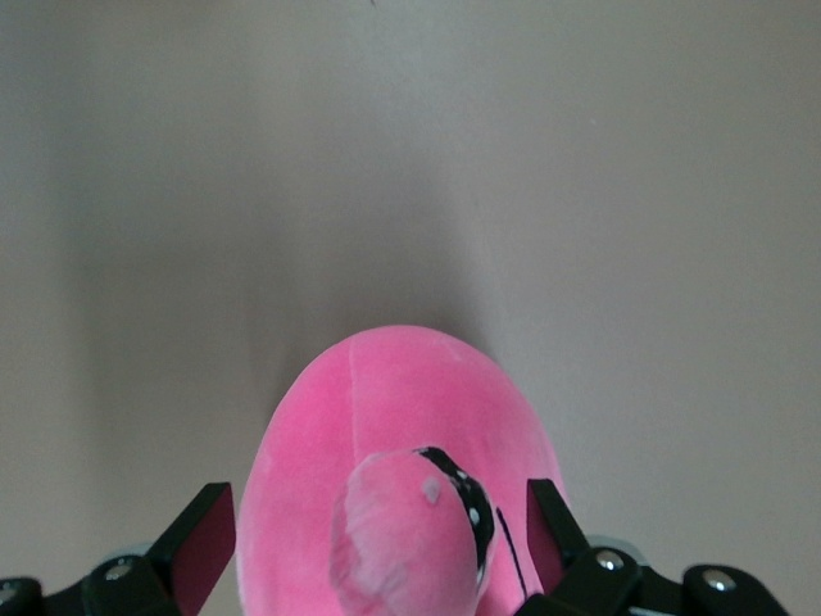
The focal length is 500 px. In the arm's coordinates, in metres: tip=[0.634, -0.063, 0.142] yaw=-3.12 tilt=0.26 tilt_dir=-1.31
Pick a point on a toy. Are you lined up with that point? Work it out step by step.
Toy: pixel (357, 526)
Where the gripper would land: (386, 481)
Gap right in the picture ~ -0.009 m
Gap up in the picture ~ -0.014 m
Picture right, in the arm's axes = (cos(yaw), sin(yaw)) = (cos(-3.12), sin(-3.12)) = (-1.000, -0.022)
Picture up, in the arm's axes = (-sin(yaw), cos(yaw)) = (0.022, -1.000)
Move = gap right * picture right + gap up * picture up = -0.009 * (-1.000, -0.022) + (-0.014) * (0.022, -1.000) = (0.009, 0.014) m
New position = tip + move = (0.634, -0.063) + (0.009, 0.014) = (0.643, -0.049) m
Length of the move = sqrt(0.009**2 + 0.014**2) = 0.017 m
Lined up (within 0.02 m)? 0.017 < 0.02, so yes
